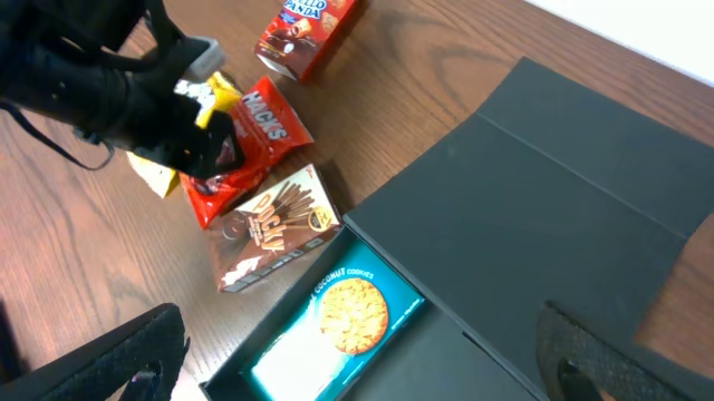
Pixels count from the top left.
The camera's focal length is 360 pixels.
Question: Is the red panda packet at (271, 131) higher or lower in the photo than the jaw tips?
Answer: In the photo, the red panda packet at (271, 131) appears higher than the jaw tips.

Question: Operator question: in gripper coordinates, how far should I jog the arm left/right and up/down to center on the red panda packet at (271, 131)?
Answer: Aligning the claw with the red panda packet at (271, 131) in the end effector's frame takes 9.4 centimetres to the left and 2.9 centimetres down.

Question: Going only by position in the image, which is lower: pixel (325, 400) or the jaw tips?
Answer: Pixel (325, 400) is lower in the image.

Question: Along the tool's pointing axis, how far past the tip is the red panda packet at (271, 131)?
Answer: Counting only the direction the gripper points, the red panda packet at (271, 131) is ahead of the jaw tips by 32.7 centimetres.

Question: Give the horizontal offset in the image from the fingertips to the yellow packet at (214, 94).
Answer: The side offset from the fingertips to the yellow packet at (214, 94) works out to 17.9 centimetres to the left.

